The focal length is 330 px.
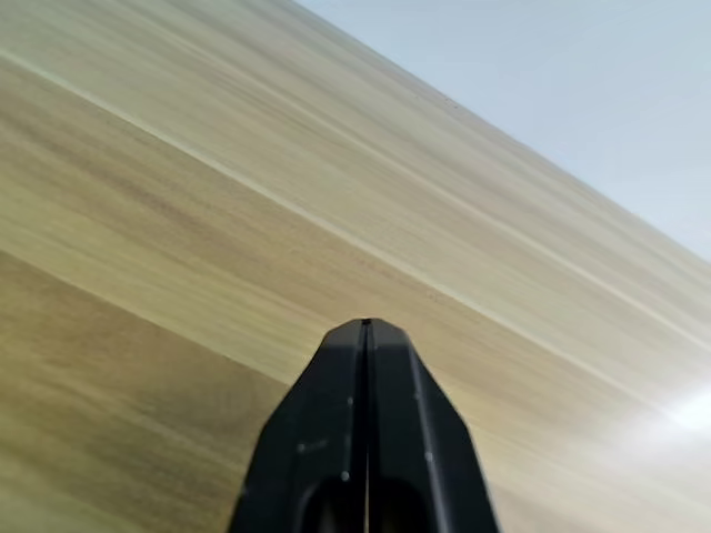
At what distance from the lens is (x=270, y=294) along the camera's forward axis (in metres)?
0.130

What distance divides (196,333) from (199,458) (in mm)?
38

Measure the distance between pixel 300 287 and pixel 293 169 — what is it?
0.261 ft

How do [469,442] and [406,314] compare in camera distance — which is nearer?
[469,442]

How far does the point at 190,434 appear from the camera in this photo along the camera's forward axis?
0.095 metres

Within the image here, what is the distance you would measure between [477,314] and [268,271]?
0.347 feet

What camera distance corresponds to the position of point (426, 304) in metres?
0.163

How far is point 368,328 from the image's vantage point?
0.086m

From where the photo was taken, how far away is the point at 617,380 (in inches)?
7.31

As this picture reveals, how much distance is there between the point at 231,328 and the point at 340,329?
52 millimetres

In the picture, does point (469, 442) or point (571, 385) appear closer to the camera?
point (469, 442)

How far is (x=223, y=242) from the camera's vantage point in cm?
13.6

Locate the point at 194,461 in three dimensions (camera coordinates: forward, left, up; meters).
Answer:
(0.092, 0.045, -0.047)

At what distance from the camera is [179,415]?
9.7cm

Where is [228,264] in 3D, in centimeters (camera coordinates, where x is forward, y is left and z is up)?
(13.1, 5.2, 1.0)

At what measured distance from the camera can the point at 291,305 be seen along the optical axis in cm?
13.1

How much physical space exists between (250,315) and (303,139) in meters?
0.134

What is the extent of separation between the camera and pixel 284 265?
0.141 metres

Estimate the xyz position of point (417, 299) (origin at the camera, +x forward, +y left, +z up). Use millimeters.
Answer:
(162, -27, -5)

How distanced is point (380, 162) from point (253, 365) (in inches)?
6.75

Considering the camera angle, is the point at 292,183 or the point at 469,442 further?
the point at 292,183
